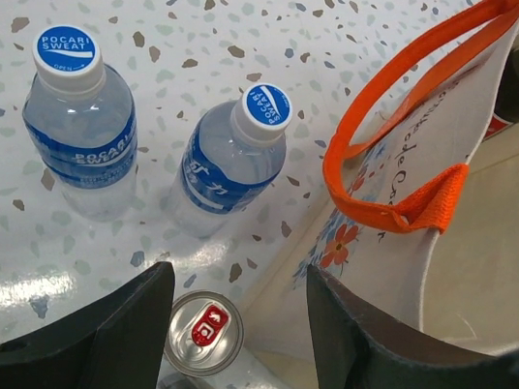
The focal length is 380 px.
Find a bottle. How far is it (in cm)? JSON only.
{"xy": [77, 112], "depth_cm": 19.9}
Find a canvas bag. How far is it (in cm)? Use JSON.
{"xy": [375, 243], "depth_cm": 22.3}
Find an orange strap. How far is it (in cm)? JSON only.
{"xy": [429, 207], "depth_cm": 16.9}
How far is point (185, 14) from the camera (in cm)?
44.6
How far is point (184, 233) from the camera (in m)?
0.377
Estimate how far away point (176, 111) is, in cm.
40.9
